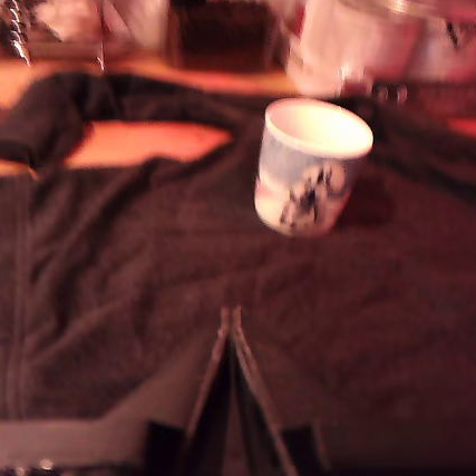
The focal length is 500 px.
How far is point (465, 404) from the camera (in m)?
0.296
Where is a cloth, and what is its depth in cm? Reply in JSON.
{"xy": [105, 275], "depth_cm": 33.3}
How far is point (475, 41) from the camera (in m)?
0.575
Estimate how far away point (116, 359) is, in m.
0.285
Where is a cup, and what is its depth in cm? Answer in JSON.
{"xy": [309, 167], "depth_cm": 36.4}
